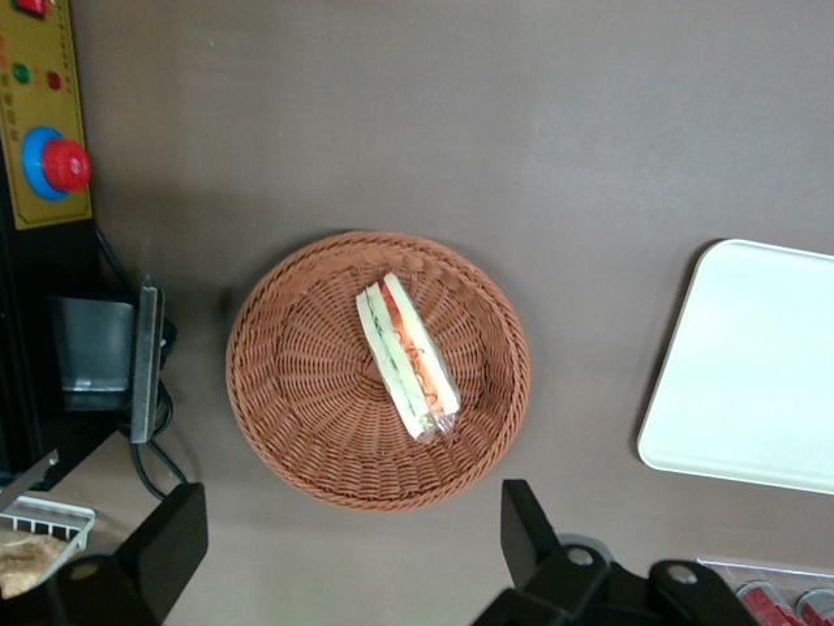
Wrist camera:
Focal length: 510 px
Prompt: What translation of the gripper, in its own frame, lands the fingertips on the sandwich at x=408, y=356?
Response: 0.3 cm to the right / 2.6 cm down / 27.8 cm forward

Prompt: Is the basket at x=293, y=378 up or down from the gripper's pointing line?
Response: Down

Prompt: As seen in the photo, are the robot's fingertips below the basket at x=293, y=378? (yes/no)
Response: Yes

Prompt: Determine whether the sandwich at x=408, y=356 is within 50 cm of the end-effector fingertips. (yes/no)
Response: Yes

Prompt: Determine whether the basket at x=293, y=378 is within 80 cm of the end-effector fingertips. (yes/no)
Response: Yes

